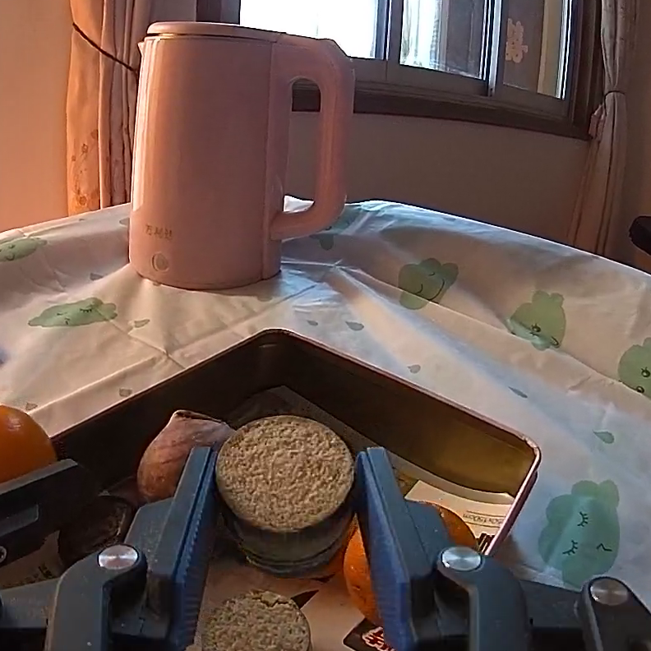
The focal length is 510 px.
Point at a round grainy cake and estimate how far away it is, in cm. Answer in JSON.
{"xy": [284, 474], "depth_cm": 10.9}
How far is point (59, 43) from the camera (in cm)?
81.4
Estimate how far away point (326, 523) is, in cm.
10.2
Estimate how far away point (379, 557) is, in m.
0.088
